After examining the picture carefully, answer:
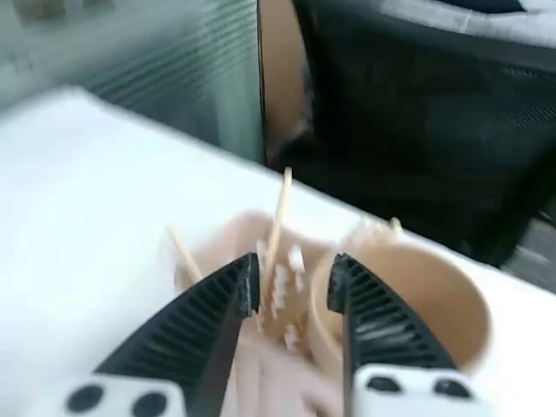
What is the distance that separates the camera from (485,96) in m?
0.484

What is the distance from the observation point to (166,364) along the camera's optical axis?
0.277 feet

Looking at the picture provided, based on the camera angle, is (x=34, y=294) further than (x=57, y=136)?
No

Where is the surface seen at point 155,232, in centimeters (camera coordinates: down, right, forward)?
(2.5, -13.9, 41.5)

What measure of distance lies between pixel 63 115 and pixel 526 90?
593 mm

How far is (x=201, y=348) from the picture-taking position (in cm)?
9.0

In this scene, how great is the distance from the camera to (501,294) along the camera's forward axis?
1.249ft

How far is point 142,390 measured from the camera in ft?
0.241

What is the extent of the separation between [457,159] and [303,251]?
1.374ft

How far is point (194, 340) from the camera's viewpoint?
93 mm

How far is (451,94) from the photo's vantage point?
502 millimetres

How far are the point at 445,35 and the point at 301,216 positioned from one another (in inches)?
10.49

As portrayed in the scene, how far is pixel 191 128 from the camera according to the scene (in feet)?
3.331

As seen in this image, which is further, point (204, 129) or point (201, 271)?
point (204, 129)

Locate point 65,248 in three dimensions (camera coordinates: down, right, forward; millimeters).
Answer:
(40, -221, 394)

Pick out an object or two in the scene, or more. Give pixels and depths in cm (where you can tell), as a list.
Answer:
- tan paper cup [417,296]: 21.4 cm
- basket [227,252]: 23.5 cm
- chopsticks [278,213]

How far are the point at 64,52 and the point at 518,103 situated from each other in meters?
0.677

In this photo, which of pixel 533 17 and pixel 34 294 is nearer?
pixel 34 294
